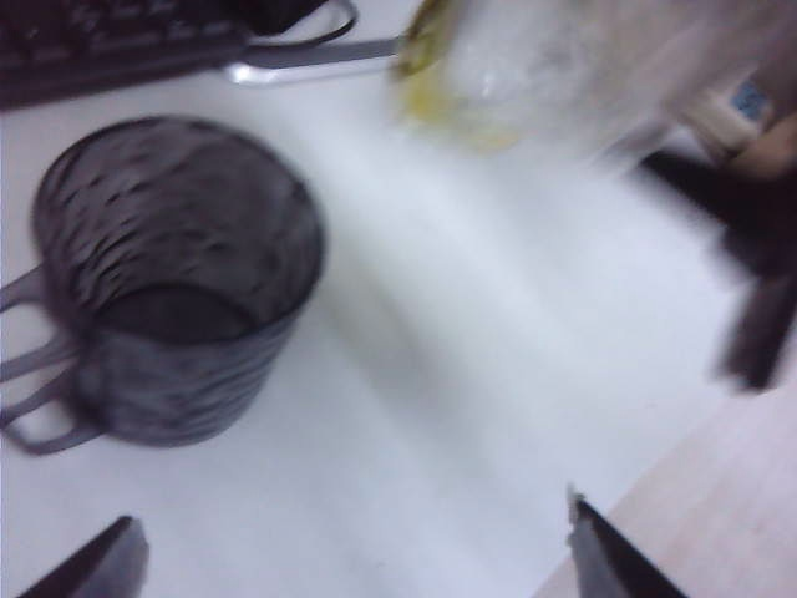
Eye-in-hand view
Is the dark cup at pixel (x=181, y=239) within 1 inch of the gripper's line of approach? No.
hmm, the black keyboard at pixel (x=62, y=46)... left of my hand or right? Left.
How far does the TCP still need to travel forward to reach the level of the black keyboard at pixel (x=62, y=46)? Approx. 8.5 inches.
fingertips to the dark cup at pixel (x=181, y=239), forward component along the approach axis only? Approx. 5.8 inches.
